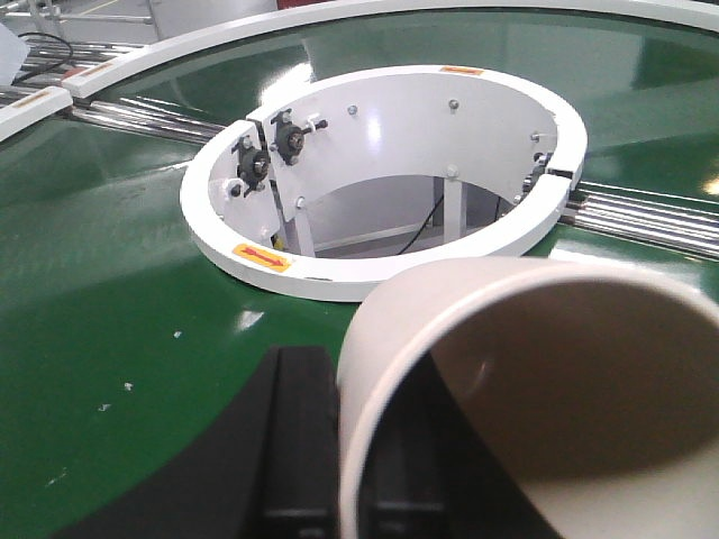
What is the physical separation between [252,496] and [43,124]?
4.198 ft

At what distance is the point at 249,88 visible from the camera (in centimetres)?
119.4

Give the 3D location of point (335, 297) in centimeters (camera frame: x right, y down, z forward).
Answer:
(-1.5, 6.1, 62.8)

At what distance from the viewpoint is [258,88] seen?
3.898 ft

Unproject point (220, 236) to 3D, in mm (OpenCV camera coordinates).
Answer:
(-161, -9, 700)

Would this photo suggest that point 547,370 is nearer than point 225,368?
Yes

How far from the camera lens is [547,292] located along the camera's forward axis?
0.506 ft

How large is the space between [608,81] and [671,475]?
103.8 cm

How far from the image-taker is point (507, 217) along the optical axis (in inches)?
26.13

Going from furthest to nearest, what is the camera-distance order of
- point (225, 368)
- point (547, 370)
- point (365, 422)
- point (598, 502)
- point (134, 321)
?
point (134, 321)
point (225, 368)
point (547, 370)
point (598, 502)
point (365, 422)

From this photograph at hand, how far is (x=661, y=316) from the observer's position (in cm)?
11.4

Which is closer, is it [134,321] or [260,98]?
[134,321]

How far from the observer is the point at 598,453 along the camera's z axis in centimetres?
14.5

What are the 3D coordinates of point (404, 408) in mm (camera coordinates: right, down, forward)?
(9, 28, 94)

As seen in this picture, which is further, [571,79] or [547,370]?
[571,79]

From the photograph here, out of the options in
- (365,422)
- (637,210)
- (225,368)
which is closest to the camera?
(365,422)

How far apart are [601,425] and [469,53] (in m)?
1.175

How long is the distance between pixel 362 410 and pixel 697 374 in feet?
0.259

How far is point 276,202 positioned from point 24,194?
1.395ft

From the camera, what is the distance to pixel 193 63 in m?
1.352

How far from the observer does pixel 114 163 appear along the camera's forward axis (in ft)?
3.232

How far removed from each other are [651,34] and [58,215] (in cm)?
118.3

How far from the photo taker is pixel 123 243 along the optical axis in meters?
0.787
